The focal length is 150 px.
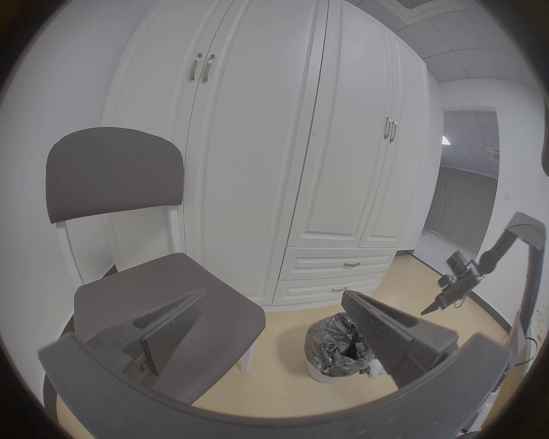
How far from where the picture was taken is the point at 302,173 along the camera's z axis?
51.0 centimetres

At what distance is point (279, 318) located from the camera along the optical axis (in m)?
0.723

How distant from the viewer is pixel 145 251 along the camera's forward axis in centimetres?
47.7

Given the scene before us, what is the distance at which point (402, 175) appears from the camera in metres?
0.611

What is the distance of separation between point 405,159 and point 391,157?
0.132m

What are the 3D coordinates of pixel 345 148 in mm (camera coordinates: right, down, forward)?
(278, -280, 508)

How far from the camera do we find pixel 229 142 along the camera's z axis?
0.427 metres

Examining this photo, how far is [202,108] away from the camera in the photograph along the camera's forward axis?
369 mm

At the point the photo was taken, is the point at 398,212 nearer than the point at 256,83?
No

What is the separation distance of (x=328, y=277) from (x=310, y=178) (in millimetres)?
522

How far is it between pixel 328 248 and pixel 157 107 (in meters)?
0.869

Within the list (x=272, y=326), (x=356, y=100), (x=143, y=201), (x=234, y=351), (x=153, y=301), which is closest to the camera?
(x=234, y=351)

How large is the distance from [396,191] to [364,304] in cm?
84.4

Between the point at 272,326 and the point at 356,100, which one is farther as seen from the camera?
the point at 272,326

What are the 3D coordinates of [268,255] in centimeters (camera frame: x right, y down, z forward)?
(-2.4, 14.4, 60.0)

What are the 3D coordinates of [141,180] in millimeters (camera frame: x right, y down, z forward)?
(-340, -102, 292)

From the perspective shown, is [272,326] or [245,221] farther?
[272,326]

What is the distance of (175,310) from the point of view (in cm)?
6.1

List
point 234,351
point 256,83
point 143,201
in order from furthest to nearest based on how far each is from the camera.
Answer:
point 256,83 → point 143,201 → point 234,351

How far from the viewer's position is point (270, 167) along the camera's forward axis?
0.482 metres

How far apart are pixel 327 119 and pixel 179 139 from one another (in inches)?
20.12

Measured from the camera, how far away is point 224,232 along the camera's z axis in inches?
20.83

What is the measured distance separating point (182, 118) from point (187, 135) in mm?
60
